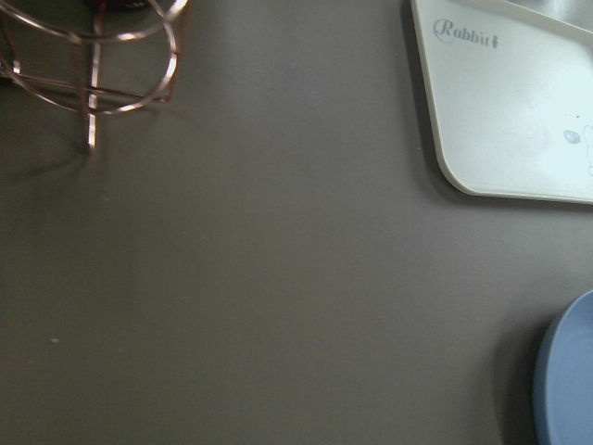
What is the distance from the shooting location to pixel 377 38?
1.270 feet

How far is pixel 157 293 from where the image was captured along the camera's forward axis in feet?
0.861

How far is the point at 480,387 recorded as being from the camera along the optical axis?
1.127 ft

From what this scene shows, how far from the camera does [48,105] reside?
0.262 metres

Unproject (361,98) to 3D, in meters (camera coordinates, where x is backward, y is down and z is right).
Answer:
(-0.363, -0.106, 0.055)

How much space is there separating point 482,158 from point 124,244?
1.051 feet

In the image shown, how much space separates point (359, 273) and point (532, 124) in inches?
10.73

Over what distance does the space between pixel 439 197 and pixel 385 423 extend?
0.618ft

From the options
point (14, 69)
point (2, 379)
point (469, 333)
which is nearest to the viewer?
point (2, 379)

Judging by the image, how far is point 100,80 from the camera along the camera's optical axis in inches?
10.91

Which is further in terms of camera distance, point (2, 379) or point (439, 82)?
point (439, 82)

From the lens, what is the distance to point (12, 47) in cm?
25.9

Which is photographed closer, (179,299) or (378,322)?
(179,299)

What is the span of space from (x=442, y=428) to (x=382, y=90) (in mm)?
277

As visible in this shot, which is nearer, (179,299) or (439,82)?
(179,299)

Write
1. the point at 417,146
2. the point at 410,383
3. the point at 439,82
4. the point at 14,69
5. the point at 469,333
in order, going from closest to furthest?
the point at 14,69 < the point at 410,383 < the point at 469,333 < the point at 417,146 < the point at 439,82

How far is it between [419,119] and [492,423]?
25.9 cm

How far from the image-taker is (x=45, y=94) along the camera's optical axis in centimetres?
26.2

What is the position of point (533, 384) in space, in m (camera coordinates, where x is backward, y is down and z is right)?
(-0.366, 0.136, 0.201)

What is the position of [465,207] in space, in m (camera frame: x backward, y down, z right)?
(-0.383, -0.016, 0.150)

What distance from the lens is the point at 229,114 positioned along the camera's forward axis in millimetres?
310

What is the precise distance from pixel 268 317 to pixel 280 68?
0.191 meters

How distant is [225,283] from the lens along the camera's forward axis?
281 millimetres
